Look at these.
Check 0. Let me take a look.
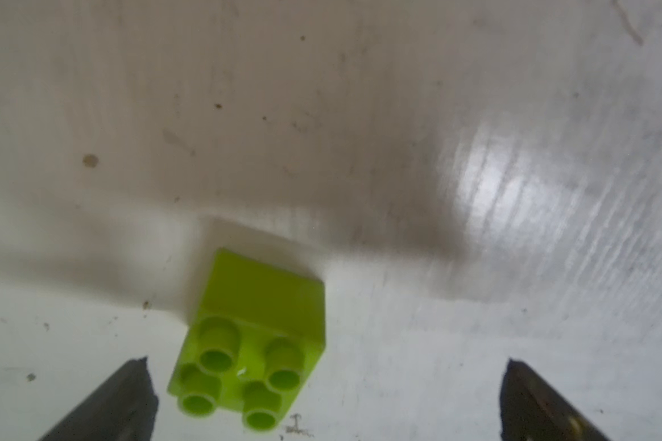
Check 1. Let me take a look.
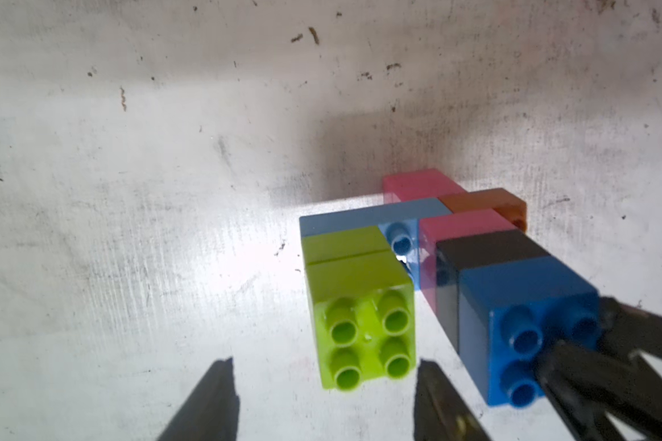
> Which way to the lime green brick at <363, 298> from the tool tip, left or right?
right
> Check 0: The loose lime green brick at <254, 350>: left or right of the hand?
left
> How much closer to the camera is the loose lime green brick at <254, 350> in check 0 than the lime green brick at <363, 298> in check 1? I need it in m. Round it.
0.03
